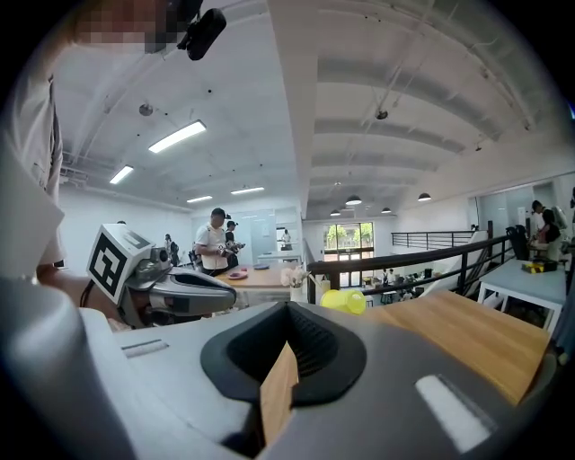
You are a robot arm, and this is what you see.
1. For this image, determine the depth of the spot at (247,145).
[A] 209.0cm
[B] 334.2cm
[B] 334.2cm
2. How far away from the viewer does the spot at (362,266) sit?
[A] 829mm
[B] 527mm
[A] 829mm
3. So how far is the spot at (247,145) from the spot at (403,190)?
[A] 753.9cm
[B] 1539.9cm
[A] 753.9cm
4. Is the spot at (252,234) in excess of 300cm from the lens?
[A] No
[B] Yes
[B] Yes
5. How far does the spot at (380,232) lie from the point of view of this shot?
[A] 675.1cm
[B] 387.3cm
[A] 675.1cm
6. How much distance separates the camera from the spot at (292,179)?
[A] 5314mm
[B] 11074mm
[A] 5314mm
